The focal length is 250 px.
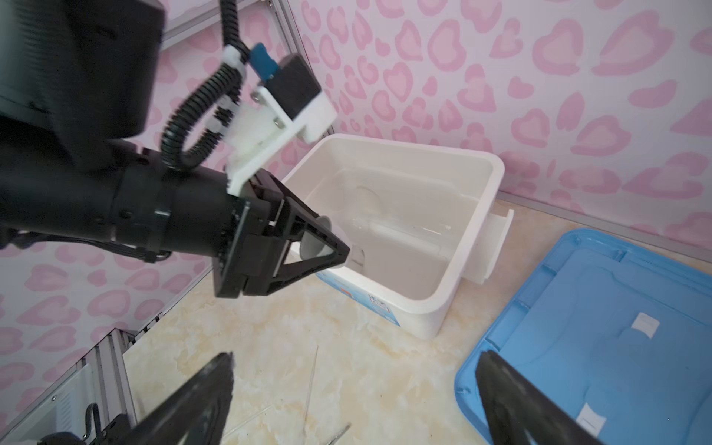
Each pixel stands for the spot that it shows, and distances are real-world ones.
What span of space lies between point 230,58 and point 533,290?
0.45 meters

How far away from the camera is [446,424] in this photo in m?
0.31

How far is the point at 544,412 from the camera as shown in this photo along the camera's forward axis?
2.51 inches

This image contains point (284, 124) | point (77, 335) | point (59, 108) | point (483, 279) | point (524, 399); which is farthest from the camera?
point (77, 335)

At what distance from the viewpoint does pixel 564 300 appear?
0.35 metres

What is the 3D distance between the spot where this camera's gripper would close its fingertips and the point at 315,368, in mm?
355

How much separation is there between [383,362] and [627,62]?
479 mm

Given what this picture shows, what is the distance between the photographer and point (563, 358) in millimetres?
314

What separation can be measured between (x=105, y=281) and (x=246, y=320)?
34.1 cm

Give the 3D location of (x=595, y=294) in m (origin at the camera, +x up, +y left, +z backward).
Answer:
(-0.093, -0.336, -0.346)

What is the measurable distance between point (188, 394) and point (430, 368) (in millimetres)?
355

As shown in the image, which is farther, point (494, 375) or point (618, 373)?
point (618, 373)

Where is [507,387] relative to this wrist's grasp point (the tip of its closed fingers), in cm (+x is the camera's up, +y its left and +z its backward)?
(0.4, -4.8, 1.9)

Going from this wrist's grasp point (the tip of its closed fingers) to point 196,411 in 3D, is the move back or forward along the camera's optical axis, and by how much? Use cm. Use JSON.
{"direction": "back", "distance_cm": 2.1}

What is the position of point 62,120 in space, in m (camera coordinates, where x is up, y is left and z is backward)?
(0.040, 0.119, -0.102)

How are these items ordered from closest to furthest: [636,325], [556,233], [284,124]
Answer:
[284,124], [636,325], [556,233]

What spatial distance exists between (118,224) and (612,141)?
55.2 centimetres

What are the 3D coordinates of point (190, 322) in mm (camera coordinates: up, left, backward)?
(-198, 349, -532)

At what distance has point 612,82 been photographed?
31.8 cm

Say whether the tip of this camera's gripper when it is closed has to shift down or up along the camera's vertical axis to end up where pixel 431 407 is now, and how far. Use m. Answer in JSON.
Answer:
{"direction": "down", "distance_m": 0.176}

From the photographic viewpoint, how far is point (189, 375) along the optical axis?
45.8 cm

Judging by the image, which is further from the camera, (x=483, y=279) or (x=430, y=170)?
(x=430, y=170)

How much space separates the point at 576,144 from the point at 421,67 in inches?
11.21

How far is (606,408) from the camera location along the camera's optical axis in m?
0.28

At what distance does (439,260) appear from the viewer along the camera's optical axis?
451 mm

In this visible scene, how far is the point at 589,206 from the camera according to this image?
0.43 m

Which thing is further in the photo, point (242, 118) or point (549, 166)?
point (549, 166)
